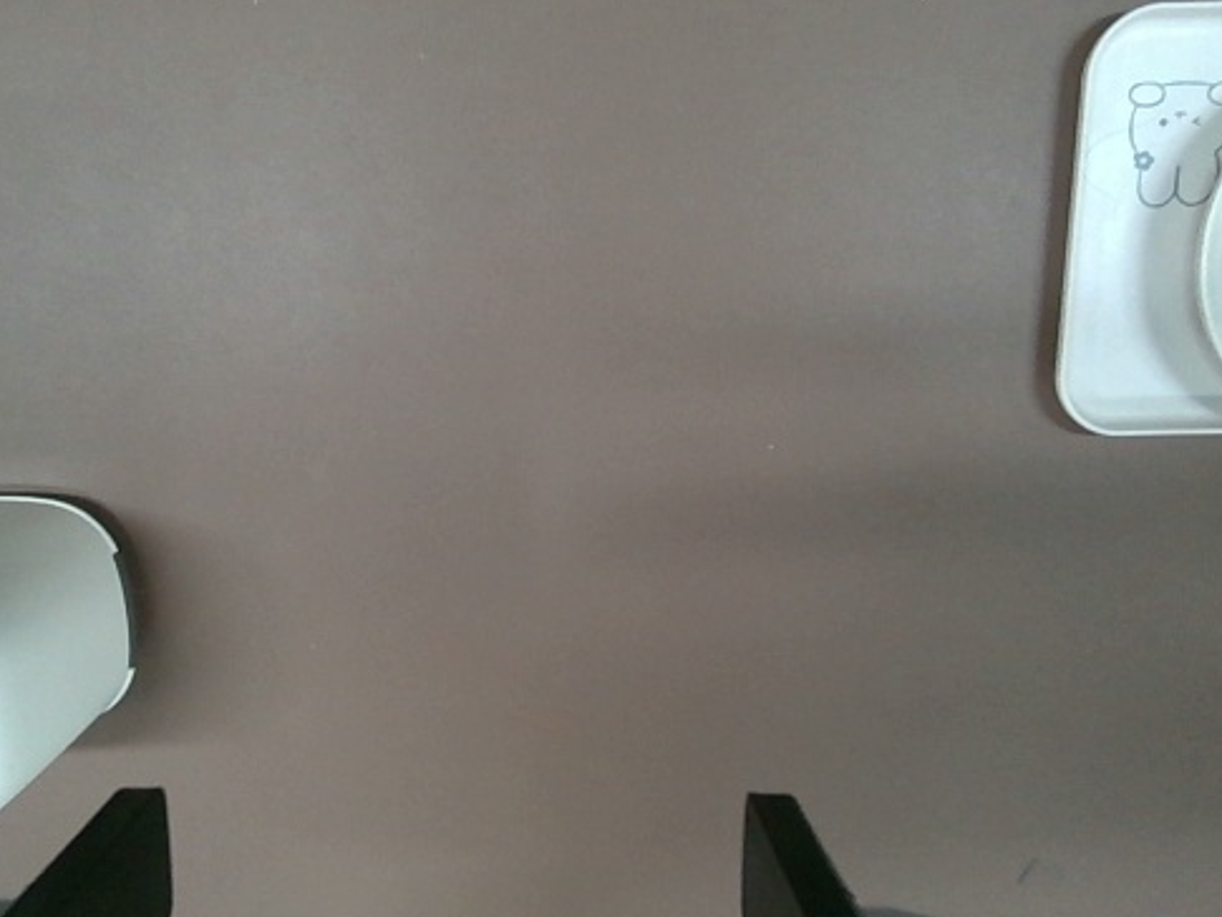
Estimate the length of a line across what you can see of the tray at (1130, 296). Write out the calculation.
Actual size ≈ 22.3 cm
Edges: (1180, 433), (1190, 3)
Apparent size = √((1190 - 1180)² + (433 - 3)²) = 430 px
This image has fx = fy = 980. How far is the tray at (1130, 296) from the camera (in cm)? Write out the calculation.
Depth = focal length · actual size / apparent size = 980 · 22.3 / 430 = 50.8 cm
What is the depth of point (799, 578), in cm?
56.4
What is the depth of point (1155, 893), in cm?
60.1
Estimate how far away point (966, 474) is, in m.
0.549
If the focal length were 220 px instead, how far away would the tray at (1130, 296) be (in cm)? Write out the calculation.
Depth = focal length · actual size / apparent size = 220 · 22.3 / 430 = 11.4 cm
